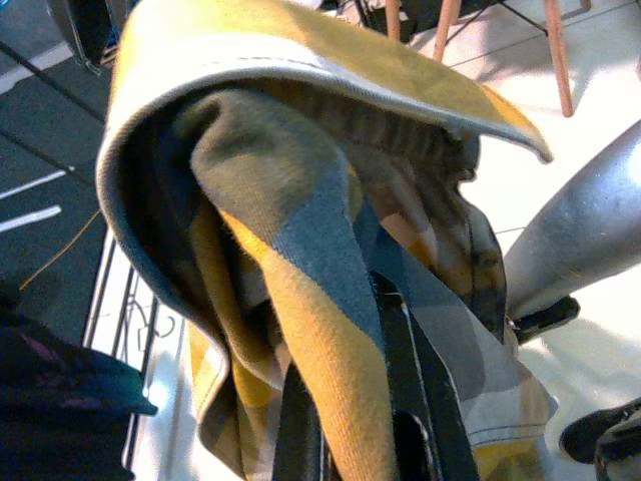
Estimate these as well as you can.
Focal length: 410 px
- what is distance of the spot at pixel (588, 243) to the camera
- 31.7 centimetres from the camera.
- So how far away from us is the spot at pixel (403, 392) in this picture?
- It's about 6.6 centimetres away.
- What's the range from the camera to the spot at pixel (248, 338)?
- Its depth is about 9.6 centimetres.
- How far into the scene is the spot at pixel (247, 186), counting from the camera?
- It's roughly 6.3 centimetres from the lens.
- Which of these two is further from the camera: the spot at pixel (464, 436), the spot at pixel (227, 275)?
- The spot at pixel (227, 275), by depth.
